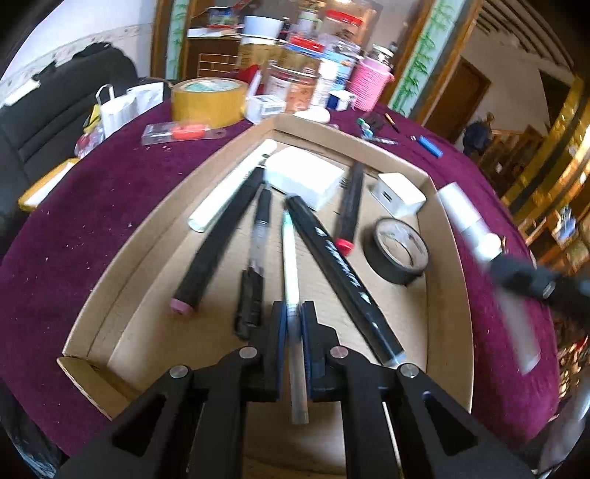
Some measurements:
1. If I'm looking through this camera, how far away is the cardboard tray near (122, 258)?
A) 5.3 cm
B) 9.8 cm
B
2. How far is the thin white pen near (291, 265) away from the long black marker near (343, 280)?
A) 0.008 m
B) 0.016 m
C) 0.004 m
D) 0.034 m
D
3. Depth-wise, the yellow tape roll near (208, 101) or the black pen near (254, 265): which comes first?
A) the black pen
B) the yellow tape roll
A
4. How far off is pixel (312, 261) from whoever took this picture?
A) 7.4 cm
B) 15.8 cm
B
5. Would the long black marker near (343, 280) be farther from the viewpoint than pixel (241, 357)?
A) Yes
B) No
A
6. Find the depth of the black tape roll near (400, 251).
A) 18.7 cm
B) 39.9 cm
A
